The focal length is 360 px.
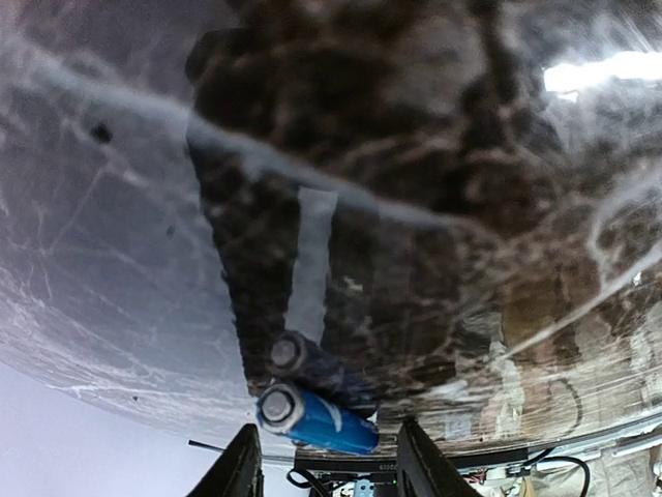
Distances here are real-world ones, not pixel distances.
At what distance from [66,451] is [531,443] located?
32.9 centimetres

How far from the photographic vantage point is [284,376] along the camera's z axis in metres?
0.062

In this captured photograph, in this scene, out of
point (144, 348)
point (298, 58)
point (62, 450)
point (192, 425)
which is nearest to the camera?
point (298, 58)

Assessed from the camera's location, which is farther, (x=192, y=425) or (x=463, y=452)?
(x=463, y=452)

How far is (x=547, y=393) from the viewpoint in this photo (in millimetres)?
70

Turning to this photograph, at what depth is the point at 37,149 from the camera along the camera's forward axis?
2.2 centimetres

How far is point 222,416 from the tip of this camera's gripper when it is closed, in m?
0.041

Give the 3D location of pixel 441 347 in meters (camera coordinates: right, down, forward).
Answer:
(0.016, 0.013, 0.046)

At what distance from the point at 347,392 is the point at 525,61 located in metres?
0.065

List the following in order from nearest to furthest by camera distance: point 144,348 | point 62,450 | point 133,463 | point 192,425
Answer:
point 144,348 → point 192,425 → point 62,450 → point 133,463

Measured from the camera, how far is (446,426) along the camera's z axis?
10.0 centimetres

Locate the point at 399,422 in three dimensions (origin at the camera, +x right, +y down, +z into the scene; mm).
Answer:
(23, 52, 97)

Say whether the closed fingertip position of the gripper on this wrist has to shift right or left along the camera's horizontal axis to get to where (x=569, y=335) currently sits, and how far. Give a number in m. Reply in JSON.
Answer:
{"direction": "right", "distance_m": 0.034}

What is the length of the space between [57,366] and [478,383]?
127 mm

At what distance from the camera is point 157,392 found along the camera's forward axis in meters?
0.092

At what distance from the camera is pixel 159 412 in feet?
0.436

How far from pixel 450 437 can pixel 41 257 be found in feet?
0.481

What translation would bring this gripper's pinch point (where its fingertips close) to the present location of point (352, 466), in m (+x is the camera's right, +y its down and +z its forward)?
(0.022, 0.121, 0.159)

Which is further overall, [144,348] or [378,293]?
[144,348]

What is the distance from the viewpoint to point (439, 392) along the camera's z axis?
65 mm

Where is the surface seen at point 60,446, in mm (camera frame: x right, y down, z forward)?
(-190, 143, 181)

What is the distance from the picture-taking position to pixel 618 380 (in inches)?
2.57

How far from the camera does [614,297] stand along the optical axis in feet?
0.109

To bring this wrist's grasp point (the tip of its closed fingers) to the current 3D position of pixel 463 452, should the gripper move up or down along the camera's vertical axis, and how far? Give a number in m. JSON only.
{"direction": "down", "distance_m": 0.078}

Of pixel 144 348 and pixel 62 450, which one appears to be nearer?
pixel 144 348

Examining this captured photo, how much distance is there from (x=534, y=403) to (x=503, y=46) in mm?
94

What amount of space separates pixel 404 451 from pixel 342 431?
0.059 feet
